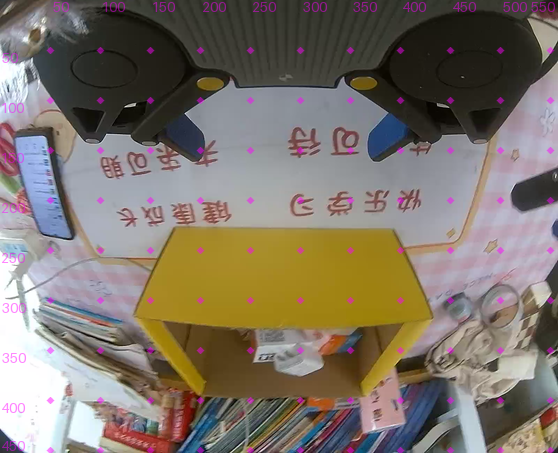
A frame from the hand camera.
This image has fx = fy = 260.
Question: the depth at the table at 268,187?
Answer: Its depth is about 243 millimeters.

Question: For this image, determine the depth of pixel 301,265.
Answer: 224 millimeters from the camera.

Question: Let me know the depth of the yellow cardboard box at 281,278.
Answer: I'd say 211 millimeters.

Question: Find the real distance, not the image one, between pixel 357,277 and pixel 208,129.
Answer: I get 180 millimeters.

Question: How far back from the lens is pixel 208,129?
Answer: Roughly 209 millimeters.

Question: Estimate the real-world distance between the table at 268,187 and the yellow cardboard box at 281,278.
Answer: About 86 millimeters apart.

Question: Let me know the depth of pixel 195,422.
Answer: The depth is 454 millimeters.

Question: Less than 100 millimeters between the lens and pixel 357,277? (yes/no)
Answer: no

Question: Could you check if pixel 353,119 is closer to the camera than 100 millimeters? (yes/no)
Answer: no

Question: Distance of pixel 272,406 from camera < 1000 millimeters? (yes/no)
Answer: yes

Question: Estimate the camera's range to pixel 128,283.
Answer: About 330 millimeters.

